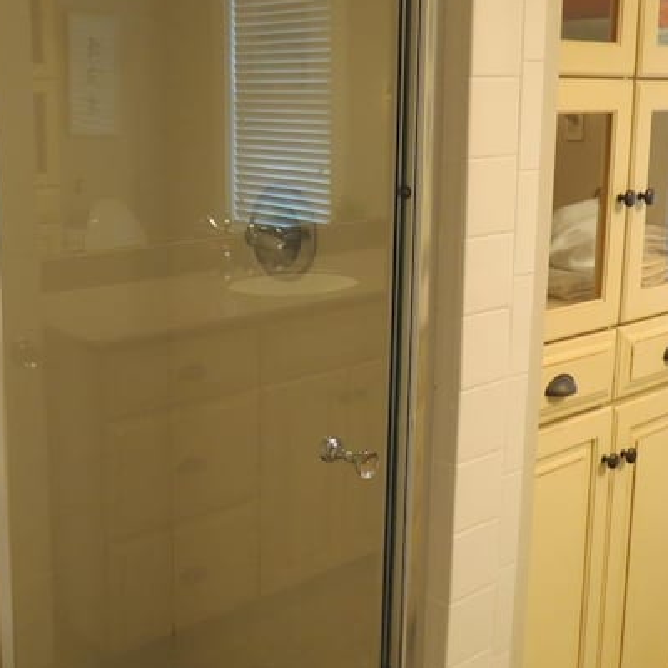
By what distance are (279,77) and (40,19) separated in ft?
1.45

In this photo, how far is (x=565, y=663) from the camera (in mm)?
2068

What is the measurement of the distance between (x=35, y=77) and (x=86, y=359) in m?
0.55

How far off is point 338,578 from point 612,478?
0.62m

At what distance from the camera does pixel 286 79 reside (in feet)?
5.89

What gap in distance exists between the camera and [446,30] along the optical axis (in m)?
1.46

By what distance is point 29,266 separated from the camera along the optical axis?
5.70 ft

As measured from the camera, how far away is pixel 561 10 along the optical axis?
1.66 meters

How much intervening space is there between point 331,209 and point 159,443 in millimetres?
659

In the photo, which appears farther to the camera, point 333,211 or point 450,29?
point 333,211

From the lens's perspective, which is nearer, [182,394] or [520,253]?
[520,253]

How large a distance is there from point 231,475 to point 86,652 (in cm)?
48

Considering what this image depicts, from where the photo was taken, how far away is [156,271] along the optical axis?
1.97 metres

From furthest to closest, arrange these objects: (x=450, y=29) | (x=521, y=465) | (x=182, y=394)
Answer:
(x=182, y=394) > (x=521, y=465) > (x=450, y=29)

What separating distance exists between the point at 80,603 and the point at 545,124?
4.27ft

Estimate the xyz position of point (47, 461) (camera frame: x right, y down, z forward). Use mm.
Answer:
(-549, 245, 1872)

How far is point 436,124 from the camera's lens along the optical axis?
4.89 ft

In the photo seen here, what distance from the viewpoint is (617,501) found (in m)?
2.10

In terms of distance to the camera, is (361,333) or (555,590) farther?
(555,590)

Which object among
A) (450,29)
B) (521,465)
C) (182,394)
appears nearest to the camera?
(450,29)

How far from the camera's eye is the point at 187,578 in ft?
7.03

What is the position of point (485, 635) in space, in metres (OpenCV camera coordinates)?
(0.26, 0.51, 1.73)

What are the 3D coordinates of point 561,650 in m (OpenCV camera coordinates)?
(0.46, 0.63, 2.05)
